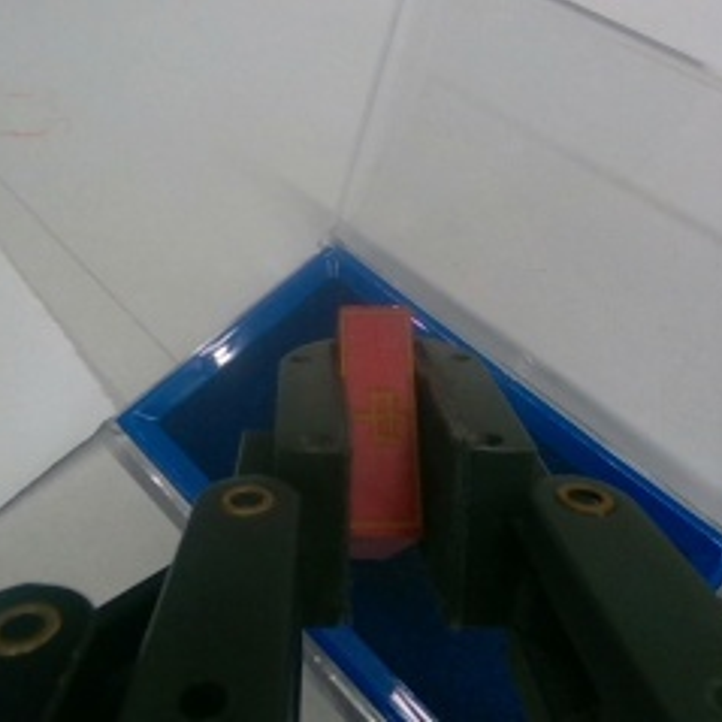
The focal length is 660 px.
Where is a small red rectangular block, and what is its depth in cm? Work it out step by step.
Position in the image: (376, 330)
Endpoints: (374, 308), (386, 558)
Size in pixels = √((386 - 374)² + (558 - 308)²) = 250 px
True size ≈ 3.8 cm
Depth = focal length · true size / size in pixels = 660 · 3.8 / 250 = 10.0 cm
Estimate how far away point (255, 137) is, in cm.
24.9
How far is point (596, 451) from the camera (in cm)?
16.0
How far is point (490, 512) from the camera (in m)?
0.07
